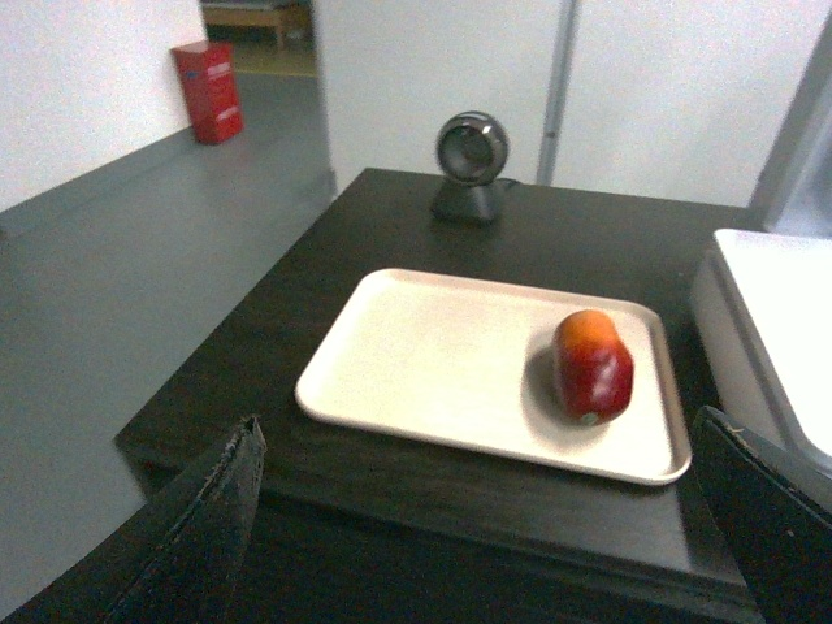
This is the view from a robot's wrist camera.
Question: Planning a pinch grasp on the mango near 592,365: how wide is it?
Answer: approximately 5.9 cm

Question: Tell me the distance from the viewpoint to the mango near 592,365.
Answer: approximately 38.5 cm

